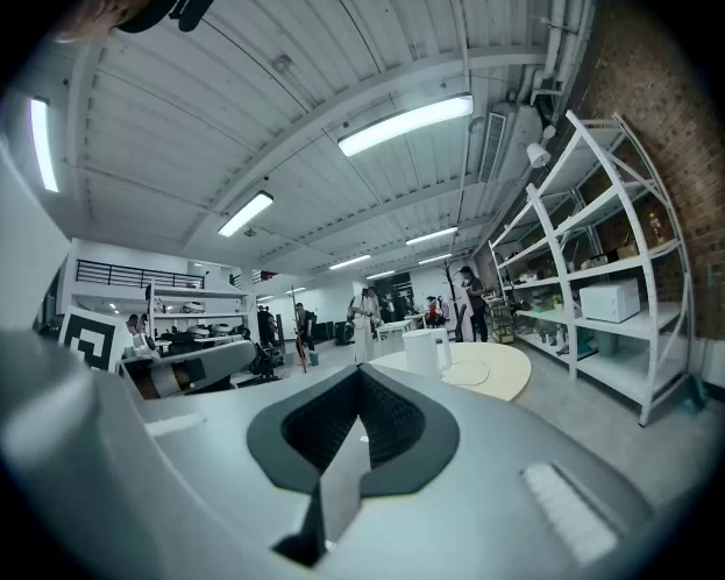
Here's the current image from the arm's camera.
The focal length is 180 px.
How far away does the table at (494, 374) sit from the point where this was shot? -> 0.61m.
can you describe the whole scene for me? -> it's a big indoor workshop-like space with a white ribbed ceiling, long strip lights and a brick wall on the right. white metal shelves stand along that wall, and a pale round-edged table with a white pitcher-like container on it sits just beyond the gripper. several people are standing around in the background.
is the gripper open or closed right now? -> it looks closed, or nearly so, with the dark fingertips meeting at the far end.
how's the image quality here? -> strong fisheye distortion, dark corners, a bit soft
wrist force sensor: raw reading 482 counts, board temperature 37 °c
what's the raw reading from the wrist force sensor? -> 482 counts
